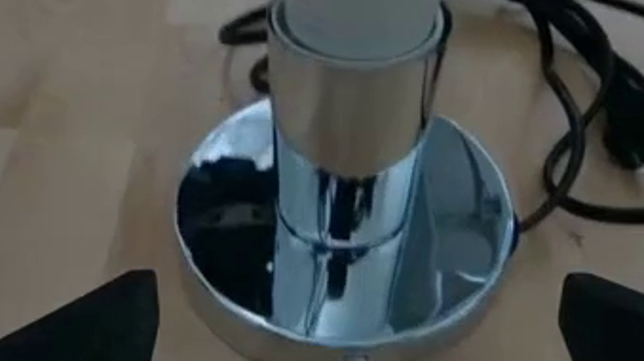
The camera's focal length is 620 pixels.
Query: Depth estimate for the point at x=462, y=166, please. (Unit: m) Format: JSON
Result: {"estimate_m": 0.188}
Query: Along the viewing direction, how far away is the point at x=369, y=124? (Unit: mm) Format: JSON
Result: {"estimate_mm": 130}
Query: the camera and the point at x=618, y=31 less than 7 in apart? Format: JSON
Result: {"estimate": false}
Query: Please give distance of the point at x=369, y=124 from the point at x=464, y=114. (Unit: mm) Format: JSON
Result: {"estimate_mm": 118}
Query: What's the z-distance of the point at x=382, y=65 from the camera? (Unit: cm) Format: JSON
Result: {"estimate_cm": 11.8}
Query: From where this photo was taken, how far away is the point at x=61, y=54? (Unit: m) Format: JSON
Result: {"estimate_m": 0.256}
